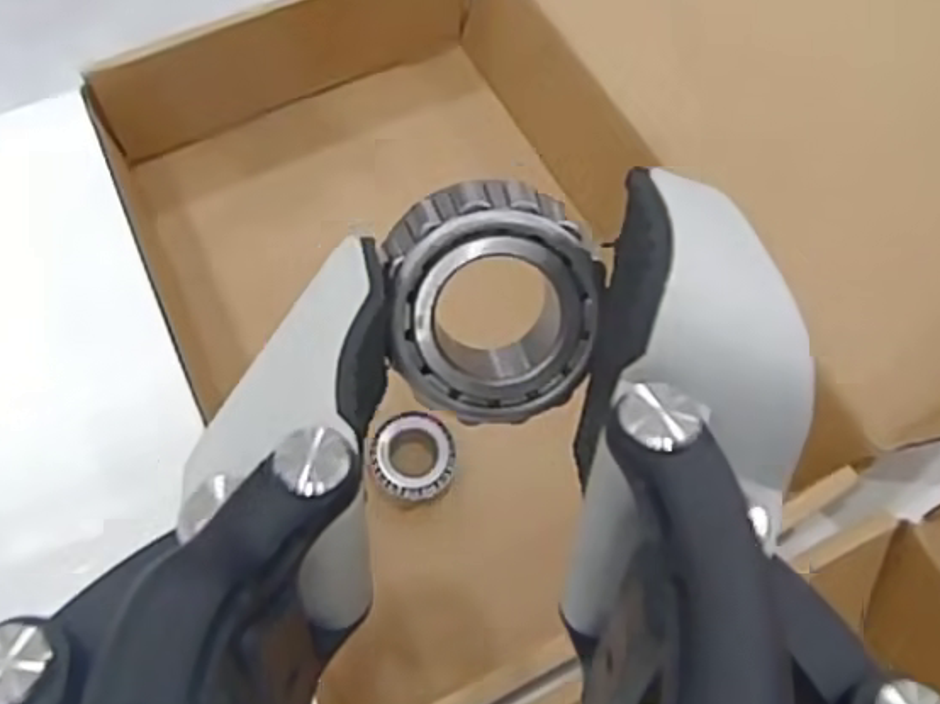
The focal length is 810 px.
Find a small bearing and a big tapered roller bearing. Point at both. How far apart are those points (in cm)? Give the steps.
Small bearing: at (411, 457), depth ≈ 34.8 cm
Big tapered roller bearing: at (491, 219), depth ≈ 12.1 cm
Difference in the image plane ≈ 9.9 cm
Depth difference = 34.8 − 12.1 = 22.7 cm
Total distance = √(difference in the image plane² + depth difference²) = √(9.9² + 22.7²) = 24.8 cm
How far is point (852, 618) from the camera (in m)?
0.30
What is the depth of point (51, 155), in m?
0.43
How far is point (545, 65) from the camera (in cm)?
40.5
